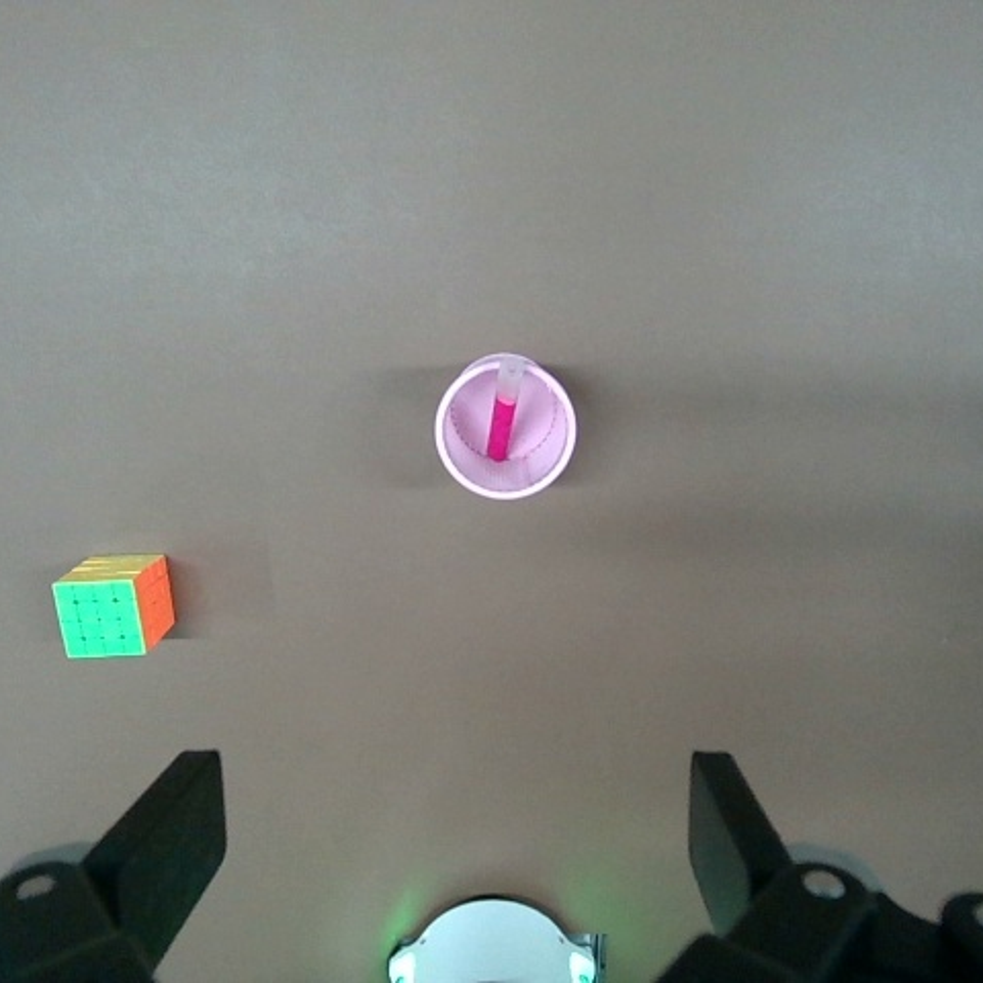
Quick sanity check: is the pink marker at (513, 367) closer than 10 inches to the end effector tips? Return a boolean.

false

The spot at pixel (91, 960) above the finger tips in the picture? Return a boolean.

False.

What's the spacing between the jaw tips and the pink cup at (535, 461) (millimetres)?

My estimate: 421 millimetres.

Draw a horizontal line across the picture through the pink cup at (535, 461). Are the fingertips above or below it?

In the picture, the fingertips are below the pink cup at (535, 461).

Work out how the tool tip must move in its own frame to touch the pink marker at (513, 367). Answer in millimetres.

Move the gripper 13 millimetres to the right, 115 millimetres up and 342 millimetres forward.

